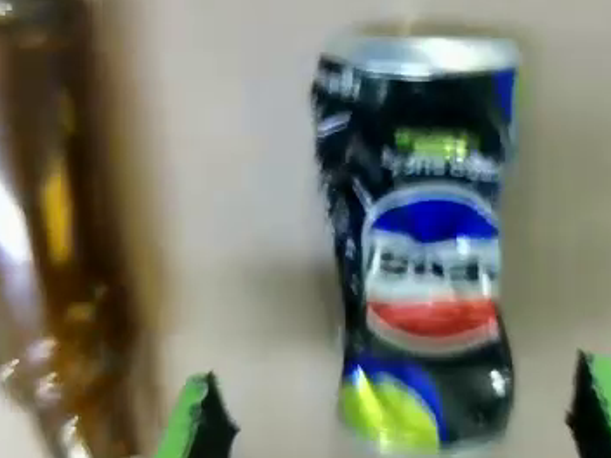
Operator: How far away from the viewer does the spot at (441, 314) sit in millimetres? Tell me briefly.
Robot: Around 152 mm.
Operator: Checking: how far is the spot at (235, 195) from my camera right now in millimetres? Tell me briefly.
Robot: About 196 mm from the camera.
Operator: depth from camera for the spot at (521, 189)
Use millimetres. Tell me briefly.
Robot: Somewhere near 181 mm.
